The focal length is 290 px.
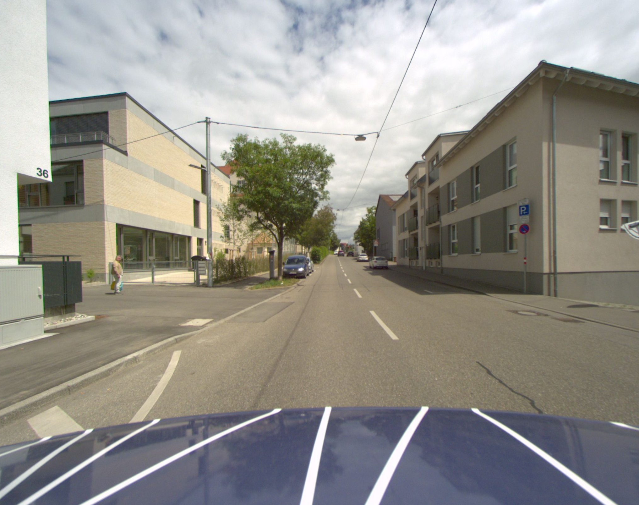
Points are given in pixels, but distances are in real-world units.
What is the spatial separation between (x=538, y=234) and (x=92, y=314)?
51.9 feet

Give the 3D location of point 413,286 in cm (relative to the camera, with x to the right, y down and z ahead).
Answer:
(530, 192, 1586)

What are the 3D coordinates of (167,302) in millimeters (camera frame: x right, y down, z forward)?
(-5784, 1916, 11068)

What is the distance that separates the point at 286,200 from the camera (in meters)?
15.1

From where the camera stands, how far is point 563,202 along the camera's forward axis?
1078cm

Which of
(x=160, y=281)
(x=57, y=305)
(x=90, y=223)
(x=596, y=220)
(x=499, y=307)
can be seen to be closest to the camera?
(x=57, y=305)

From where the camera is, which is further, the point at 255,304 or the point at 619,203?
the point at 619,203

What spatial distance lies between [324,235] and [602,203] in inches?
1550

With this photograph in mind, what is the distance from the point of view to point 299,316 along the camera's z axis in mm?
8271

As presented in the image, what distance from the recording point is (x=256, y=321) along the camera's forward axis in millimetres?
7863

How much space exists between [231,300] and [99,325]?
4.50 meters

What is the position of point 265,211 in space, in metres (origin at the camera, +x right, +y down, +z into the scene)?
(-2.64, -2.02, 14.40)

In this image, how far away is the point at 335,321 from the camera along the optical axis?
294 inches

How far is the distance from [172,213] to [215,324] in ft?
62.2

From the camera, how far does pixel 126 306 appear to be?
10.3 metres

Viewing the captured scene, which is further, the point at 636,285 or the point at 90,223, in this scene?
the point at 90,223

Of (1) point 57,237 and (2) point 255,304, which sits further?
(1) point 57,237

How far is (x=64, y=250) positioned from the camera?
17062 mm

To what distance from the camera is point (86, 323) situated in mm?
7236

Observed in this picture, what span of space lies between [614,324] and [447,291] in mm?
7288

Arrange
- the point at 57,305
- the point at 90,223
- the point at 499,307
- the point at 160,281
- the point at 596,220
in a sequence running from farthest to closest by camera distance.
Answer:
the point at 160,281 → the point at 90,223 → the point at 596,220 → the point at 499,307 → the point at 57,305

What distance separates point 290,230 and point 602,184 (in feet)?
48.5

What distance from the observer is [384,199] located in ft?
187
